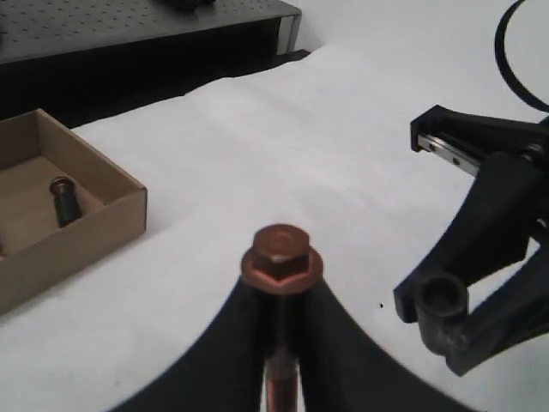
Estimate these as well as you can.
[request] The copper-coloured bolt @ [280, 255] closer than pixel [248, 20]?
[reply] Yep
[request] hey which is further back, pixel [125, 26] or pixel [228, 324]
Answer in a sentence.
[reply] The farther one is pixel [125, 26].
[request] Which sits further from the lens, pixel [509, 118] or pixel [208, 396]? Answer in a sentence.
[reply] That would be pixel [509, 118].
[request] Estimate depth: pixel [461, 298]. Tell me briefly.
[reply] Maybe 14.6 cm.
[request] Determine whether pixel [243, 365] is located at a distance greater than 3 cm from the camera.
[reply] Yep
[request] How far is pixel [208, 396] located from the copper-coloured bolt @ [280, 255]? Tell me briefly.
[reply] 3.9 cm or so.
